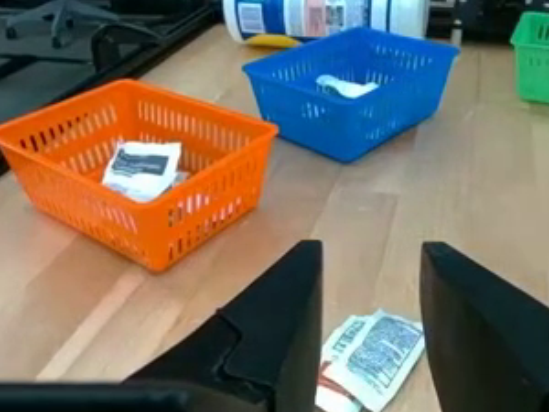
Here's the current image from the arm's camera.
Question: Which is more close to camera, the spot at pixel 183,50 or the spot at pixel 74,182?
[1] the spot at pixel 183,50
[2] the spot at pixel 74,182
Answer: 2

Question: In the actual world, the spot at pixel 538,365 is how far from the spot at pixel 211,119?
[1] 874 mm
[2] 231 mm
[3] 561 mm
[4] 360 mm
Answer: 4

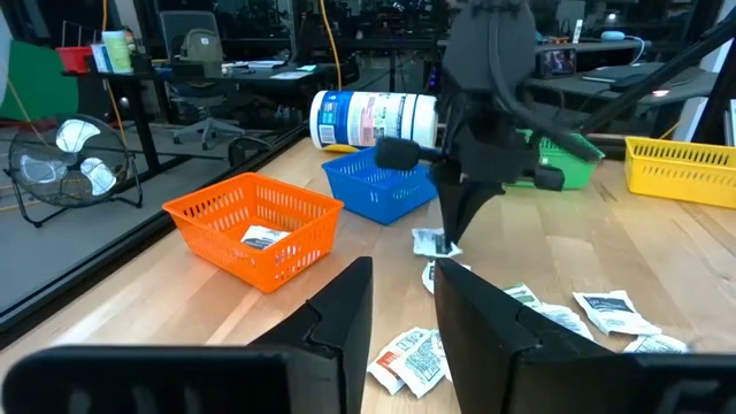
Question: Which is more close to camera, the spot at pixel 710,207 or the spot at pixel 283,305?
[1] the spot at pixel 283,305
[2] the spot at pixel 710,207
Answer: 1

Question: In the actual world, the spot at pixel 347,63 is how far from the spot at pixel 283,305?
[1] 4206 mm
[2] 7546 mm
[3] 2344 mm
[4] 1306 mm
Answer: 3

